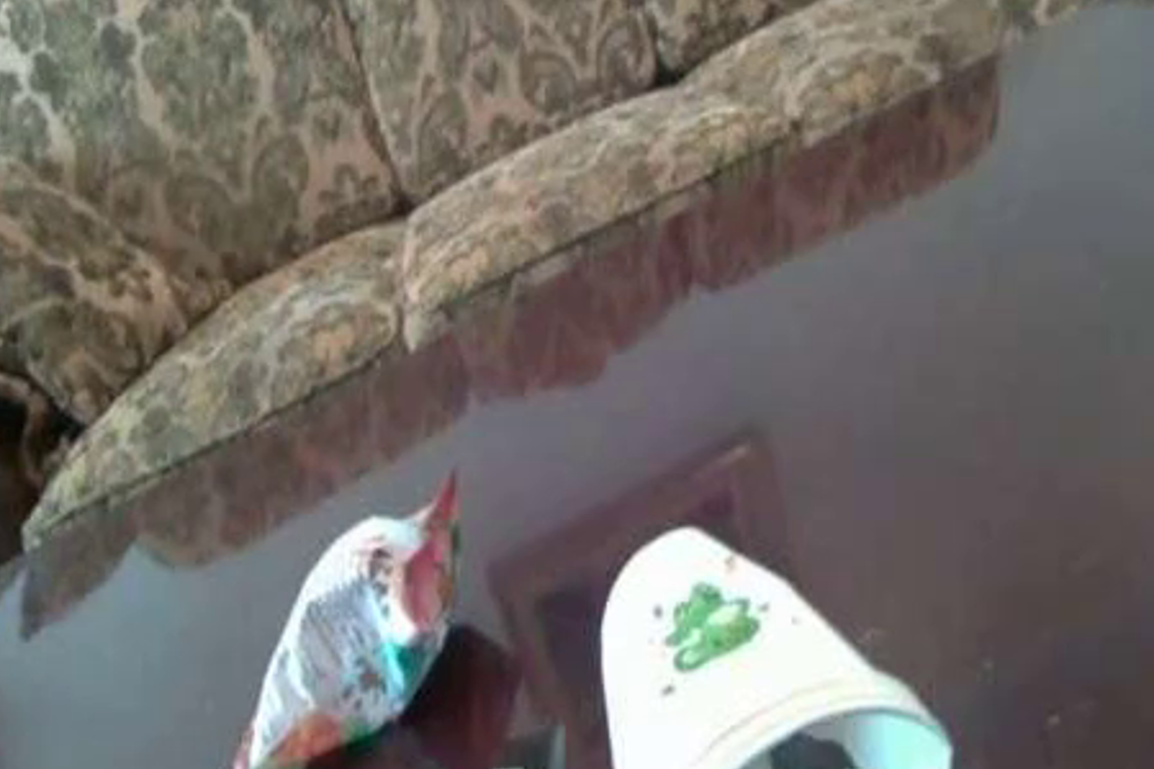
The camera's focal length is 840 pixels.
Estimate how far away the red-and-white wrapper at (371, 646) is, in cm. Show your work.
True size ~ 5.6 cm
Edge pixels: (292, 612), (427, 670)
Size in pixels = sqrt((427 - 292)**2 + (670 - 612)**2) = 147 px
Depth = focal length * true size / size in pixels = 840 * 5.6 / 147 = 32.0 cm
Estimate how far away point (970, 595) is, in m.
0.298
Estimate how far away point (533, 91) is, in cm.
159.7
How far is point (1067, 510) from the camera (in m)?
0.311
